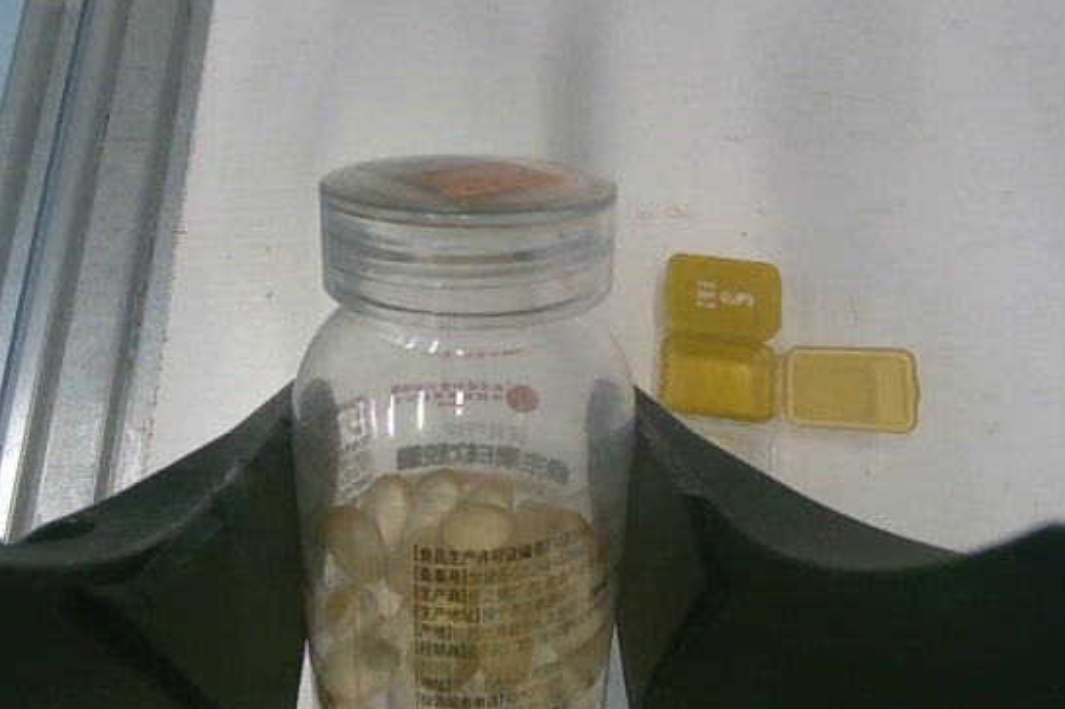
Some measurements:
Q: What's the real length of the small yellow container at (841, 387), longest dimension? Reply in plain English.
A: I'd say 42 millimetres.
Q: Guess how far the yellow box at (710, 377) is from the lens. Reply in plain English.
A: I'd say 266 millimetres.
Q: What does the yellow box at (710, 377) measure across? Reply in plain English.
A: Somewhere near 27 millimetres.
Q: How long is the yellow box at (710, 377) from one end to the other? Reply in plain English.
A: It's about 40 millimetres long.
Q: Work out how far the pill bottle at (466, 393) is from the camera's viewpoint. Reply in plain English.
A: Roughly 93 millimetres from the viewpoint.
